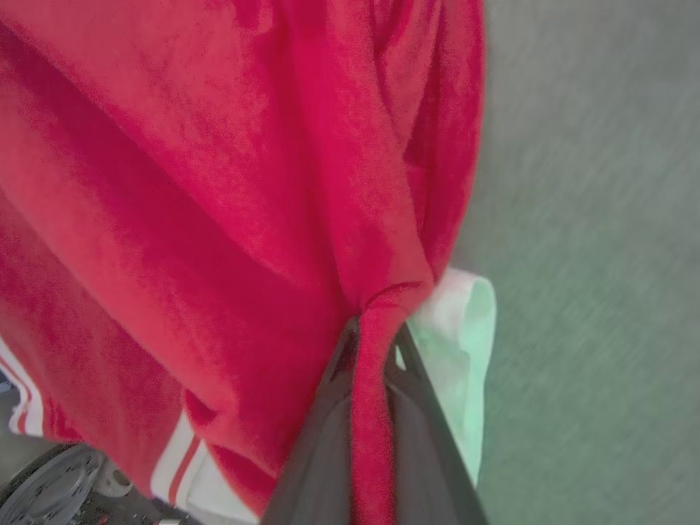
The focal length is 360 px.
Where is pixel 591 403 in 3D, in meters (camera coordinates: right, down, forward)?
(0.083, 0.049, 0.118)

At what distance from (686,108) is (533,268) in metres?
0.066

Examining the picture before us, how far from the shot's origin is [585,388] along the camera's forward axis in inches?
4.63

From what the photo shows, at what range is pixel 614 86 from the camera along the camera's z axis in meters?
0.102

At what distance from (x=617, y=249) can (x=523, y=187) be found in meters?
0.035

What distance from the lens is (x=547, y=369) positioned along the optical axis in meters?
0.119

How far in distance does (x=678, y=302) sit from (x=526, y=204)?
0.189ft

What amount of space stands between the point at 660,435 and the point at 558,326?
54 mm

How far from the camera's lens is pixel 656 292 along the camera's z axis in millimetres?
108

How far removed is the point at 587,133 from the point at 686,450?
0.114 meters

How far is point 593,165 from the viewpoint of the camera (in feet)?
0.350

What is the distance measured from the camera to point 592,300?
4.41 inches

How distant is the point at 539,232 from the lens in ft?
0.369

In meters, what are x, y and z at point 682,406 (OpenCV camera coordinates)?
(0.111, 0.048, 0.112)

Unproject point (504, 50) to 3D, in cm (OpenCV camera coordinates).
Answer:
(4.7, -6.5, 10.6)

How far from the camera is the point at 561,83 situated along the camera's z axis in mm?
105

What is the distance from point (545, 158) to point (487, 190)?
20mm

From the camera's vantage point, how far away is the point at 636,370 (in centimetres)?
11.3
